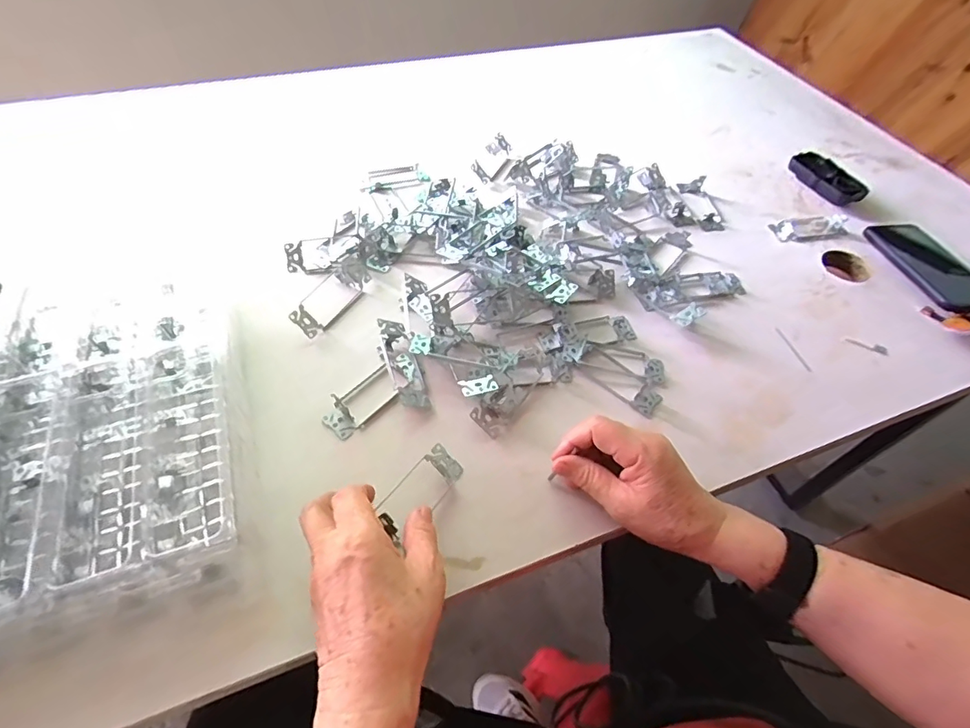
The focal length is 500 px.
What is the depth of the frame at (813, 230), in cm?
67.7
